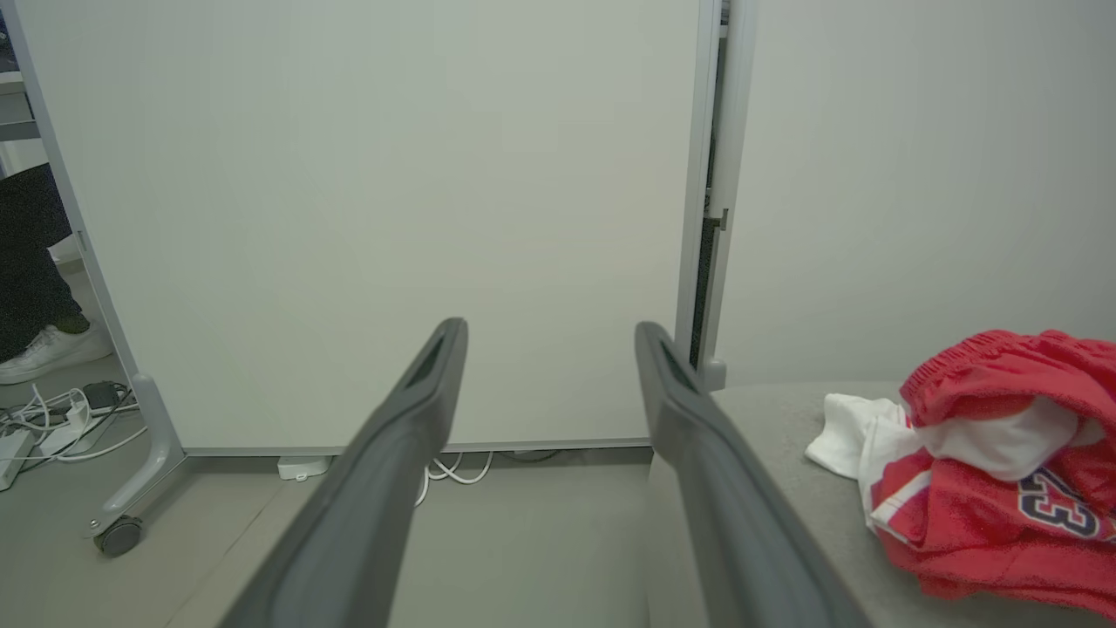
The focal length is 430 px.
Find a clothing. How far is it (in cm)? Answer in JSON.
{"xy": [1003, 488], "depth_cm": 20.8}
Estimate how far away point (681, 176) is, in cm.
63.3
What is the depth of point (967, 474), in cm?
22.0
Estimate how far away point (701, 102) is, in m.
0.595
